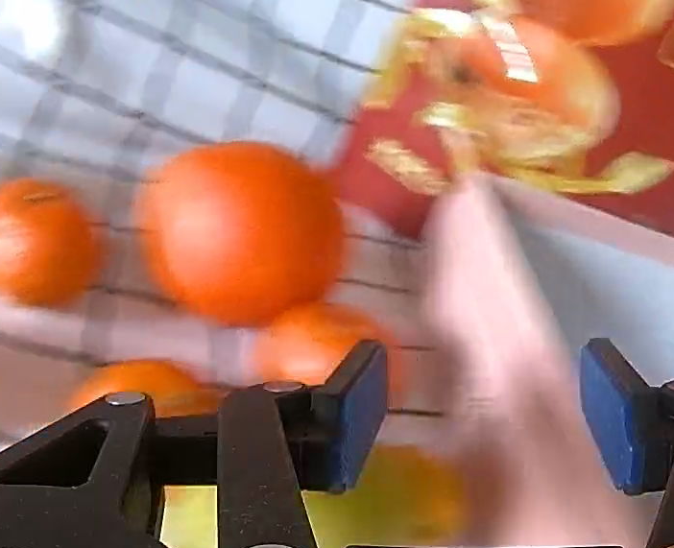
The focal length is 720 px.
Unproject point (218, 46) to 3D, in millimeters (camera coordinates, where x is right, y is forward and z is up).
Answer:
(-62, 345, 111)

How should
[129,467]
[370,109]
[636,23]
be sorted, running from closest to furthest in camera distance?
[129,467], [636,23], [370,109]

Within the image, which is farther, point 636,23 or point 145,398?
point 636,23

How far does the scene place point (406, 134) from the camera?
359mm

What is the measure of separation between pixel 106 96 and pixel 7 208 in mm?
113

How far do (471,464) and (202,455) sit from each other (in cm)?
17.0

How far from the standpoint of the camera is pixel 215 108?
1.141ft

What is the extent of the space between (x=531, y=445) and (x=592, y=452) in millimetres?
31

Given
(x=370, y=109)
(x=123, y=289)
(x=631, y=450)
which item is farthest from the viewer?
(x=370, y=109)

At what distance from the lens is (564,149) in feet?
1.084

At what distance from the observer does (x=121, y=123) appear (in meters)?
0.324

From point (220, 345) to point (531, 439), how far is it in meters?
0.118

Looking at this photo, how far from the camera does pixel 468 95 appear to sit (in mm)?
336

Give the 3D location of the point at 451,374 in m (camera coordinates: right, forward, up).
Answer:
(0.044, 0.280, -0.040)

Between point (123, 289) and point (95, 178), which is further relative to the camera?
point (95, 178)

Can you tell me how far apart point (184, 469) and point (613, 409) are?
0.225 feet

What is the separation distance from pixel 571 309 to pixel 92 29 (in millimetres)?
275

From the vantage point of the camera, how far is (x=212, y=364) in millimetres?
259

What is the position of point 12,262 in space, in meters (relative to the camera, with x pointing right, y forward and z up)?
(-0.107, 0.219, 0.001)

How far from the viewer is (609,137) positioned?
12.83 inches

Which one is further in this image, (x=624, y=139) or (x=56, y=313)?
(x=624, y=139)

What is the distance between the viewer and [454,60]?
0.333 meters

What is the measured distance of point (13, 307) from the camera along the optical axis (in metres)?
0.236
